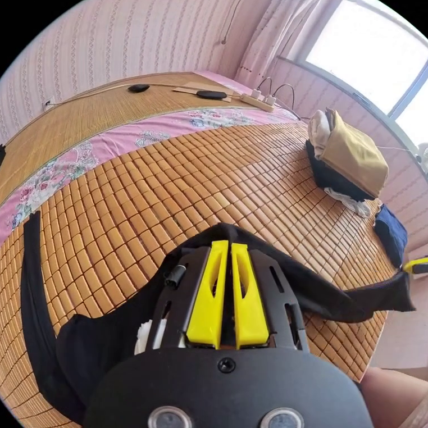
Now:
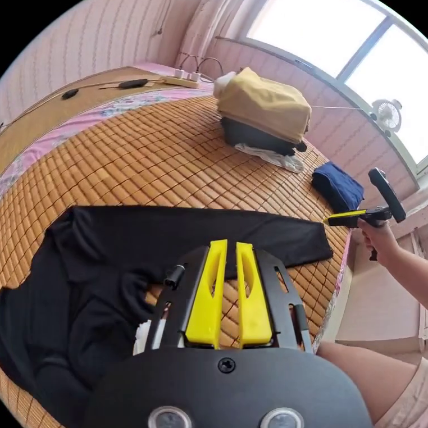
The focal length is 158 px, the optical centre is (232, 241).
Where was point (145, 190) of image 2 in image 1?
[269, 228]
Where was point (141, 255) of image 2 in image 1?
hidden
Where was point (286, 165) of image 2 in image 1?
[358, 211]
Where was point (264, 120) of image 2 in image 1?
[356, 174]
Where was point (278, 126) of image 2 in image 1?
[365, 182]
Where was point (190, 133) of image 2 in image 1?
[288, 169]
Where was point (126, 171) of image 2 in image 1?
[246, 202]
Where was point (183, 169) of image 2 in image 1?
[294, 210]
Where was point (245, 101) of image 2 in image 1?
[345, 154]
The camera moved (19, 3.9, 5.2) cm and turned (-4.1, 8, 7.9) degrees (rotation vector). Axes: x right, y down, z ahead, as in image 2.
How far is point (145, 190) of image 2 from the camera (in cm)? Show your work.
Same point in image 1: (269, 228)
Lens distortion: too large to triangulate
Depth ~ 26.4 cm
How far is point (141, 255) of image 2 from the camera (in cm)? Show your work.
Same point in image 1: hidden, so can't triangulate
Depth ~ 21.3 cm
